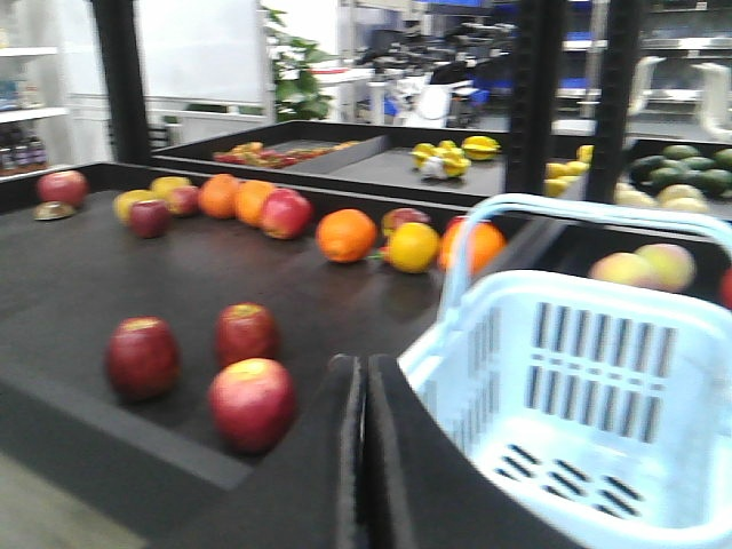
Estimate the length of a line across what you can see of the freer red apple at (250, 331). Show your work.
True size ≈ 6.7 cm
Edges: (215, 338), (277, 326)
Size in pixels = √((277 - 215)² + (338 - 326)²) = 63 px
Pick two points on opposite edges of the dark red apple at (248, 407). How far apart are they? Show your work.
True size ≈ 7.2 cm
Edges: (214, 418), (294, 393)
Size in pixels = √((294 - 214)² + (418 - 393)²) = 84 px
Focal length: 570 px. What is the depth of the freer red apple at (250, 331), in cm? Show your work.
Distance from the camera = focal length × true size / size in pixels = 570 × 6.7 / 63 = 60.6 cm
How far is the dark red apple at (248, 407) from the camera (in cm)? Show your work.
Distance from the camera = focal length × true size / size in pixels = 570 × 7.2 / 84 = 48.9 cm
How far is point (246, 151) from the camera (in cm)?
180.9
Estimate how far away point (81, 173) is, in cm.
142.6
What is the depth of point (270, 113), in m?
2.060
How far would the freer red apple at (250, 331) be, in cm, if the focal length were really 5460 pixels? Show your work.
Distance from the camera = focal length × true size / size in pixels = 5460 × 6.7 / 63 = 580.7 cm
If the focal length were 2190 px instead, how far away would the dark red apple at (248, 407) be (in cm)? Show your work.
Distance from the camera = focal length × true size / size in pixels = 2190 × 7.2 / 84 = 187.7 cm
